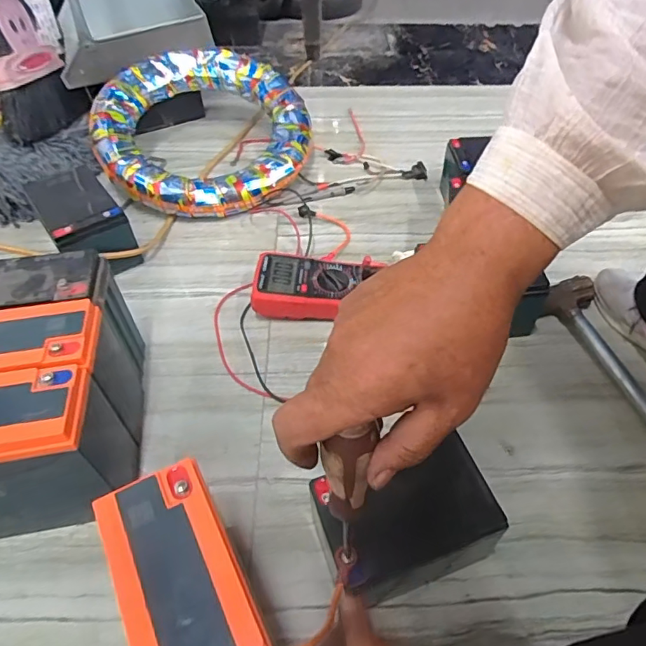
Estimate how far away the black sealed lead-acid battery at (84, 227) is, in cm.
77.6
